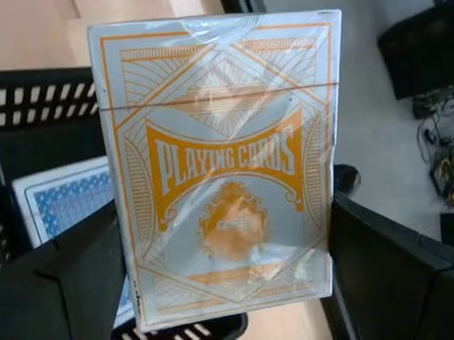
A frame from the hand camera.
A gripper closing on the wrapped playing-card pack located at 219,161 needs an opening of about 0.065 metres.
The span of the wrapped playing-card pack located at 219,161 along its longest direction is 0.091 metres.
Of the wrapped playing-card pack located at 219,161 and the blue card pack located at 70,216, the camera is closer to the wrapped playing-card pack.
